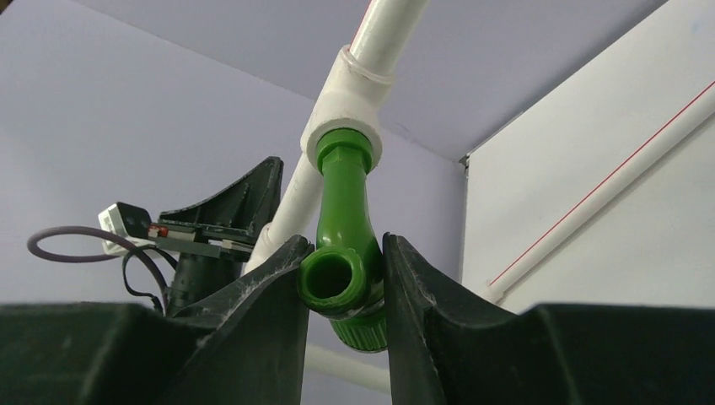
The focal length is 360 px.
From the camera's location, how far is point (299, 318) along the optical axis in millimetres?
114

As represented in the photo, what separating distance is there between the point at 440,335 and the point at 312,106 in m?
0.78

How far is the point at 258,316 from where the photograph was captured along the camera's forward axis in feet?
0.24

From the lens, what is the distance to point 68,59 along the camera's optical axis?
0.65 meters

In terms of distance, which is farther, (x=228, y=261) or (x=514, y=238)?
(x=514, y=238)

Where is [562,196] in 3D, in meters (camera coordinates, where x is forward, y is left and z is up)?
(0.529, -0.305, 0.007)

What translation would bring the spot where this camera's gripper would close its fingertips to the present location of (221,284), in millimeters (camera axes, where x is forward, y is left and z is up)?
(164, 112, -54)

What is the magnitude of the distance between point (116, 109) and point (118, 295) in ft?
1.08

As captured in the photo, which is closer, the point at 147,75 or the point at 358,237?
the point at 358,237

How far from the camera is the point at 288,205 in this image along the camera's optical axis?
0.25 m

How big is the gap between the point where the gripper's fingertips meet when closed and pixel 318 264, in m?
0.04

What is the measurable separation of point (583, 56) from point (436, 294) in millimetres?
661

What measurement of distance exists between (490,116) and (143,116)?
0.67m

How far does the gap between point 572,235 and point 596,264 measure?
0.06 m

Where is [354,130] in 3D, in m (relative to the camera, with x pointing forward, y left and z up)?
(0.169, 0.000, 0.033)

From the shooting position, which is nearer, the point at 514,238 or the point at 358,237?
the point at 358,237

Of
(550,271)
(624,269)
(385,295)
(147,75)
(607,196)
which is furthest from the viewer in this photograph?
(147,75)

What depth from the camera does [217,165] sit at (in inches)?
26.44

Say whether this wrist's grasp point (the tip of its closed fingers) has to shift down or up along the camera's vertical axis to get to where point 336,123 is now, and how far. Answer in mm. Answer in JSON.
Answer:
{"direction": "up", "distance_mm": 54}

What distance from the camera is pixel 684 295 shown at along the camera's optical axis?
346mm

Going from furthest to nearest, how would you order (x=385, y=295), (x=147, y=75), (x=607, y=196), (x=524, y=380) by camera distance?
(x=147, y=75), (x=607, y=196), (x=385, y=295), (x=524, y=380)

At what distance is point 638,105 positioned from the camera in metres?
0.46

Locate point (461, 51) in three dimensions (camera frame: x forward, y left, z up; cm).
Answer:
(62.5, -18.5, 25.8)

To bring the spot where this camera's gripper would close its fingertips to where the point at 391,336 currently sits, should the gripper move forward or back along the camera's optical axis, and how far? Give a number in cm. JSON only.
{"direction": "back", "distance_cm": 3.2}

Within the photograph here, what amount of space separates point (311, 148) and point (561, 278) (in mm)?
444

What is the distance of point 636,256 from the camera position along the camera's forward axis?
0.40 m

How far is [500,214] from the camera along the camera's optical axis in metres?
0.65
